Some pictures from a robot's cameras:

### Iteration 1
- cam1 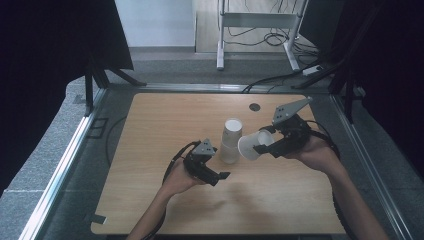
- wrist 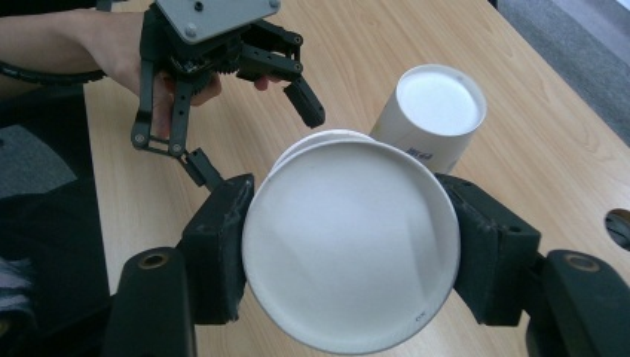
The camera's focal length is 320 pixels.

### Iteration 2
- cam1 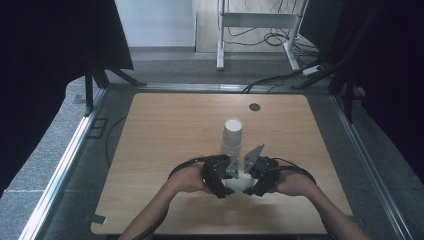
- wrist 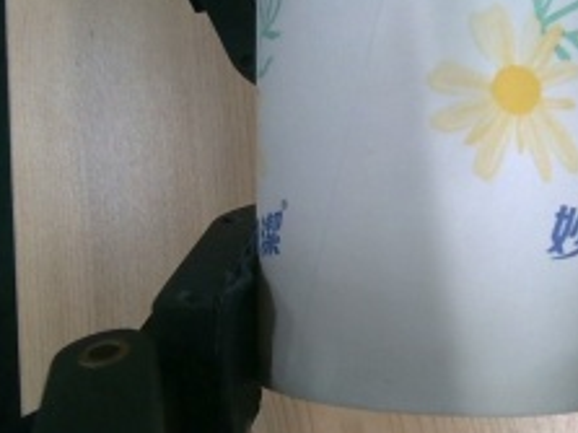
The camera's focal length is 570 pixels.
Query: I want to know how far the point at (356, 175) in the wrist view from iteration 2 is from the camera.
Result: around 64 millimetres
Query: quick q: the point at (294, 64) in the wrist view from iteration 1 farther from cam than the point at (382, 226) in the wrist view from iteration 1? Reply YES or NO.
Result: YES
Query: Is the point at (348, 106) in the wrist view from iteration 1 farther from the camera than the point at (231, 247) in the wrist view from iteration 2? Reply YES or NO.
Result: YES
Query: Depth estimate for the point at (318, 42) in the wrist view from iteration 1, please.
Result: around 451 millimetres
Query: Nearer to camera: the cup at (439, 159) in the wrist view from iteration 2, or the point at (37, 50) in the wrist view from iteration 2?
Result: the cup at (439, 159) in the wrist view from iteration 2
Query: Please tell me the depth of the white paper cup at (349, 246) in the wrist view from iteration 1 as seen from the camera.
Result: around 82 millimetres
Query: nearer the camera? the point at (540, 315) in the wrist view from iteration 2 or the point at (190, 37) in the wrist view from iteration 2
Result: the point at (540, 315) in the wrist view from iteration 2
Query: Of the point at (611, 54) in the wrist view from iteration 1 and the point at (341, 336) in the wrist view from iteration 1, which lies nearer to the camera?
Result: the point at (341, 336) in the wrist view from iteration 1
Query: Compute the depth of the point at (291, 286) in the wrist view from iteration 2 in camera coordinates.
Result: around 71 millimetres
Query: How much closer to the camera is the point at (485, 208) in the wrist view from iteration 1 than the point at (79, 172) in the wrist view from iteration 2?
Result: 115 millimetres
